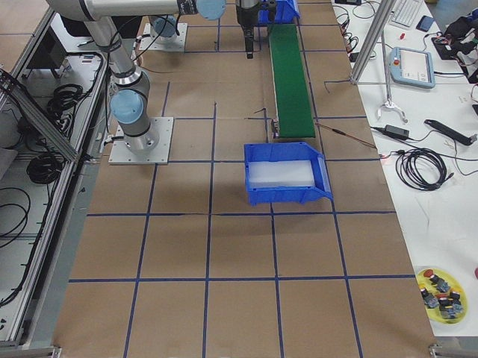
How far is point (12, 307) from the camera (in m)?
1.501
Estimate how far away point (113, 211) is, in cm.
106.9
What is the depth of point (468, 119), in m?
1.376
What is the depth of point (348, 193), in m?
1.100
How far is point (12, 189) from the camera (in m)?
1.858
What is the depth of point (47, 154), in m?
1.952
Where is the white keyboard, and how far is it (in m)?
(405, 16), 1.770 m
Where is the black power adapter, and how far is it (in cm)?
(401, 133), 131.2 cm
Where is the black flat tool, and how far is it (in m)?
(457, 136), 1.319 m
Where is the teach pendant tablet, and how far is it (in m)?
(413, 67), 1.526 m
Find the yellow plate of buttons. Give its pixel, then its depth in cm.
(445, 299), 94.9 cm
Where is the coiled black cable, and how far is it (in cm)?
(423, 169), 123.7 cm
